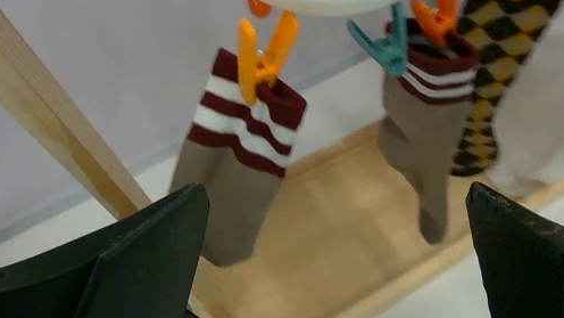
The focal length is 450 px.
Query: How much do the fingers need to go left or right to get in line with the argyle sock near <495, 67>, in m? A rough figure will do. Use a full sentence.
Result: To be in line with the argyle sock near <495, 67>, the fingertips should slide 0.14 m to the right.
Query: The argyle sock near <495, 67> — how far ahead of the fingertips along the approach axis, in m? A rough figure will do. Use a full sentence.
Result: Only counting the approach direction, the argyle sock near <495, 67> is forward of the fingertip plane by 0.22 m.
